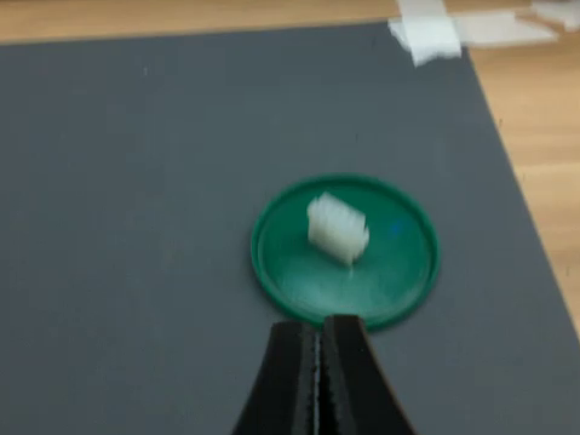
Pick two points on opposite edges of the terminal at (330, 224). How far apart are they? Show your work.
Real size ~ 3.2 cm
Edge pixels: (306, 210), (365, 246)
Apparent size = sqrt((365 - 306)**2 + (246 - 210)**2) = 69 px
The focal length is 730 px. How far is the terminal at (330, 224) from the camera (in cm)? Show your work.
Depth = focal length * real size / apparent size = 730 * 3.2 / 69 = 33.9 cm
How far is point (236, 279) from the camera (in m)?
0.343
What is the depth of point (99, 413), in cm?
30.1
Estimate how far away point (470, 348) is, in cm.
31.3
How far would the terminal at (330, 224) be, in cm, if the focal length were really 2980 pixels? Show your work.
Depth = focal length * real size / apparent size = 2980 * 3.2 / 69 = 138.2 cm
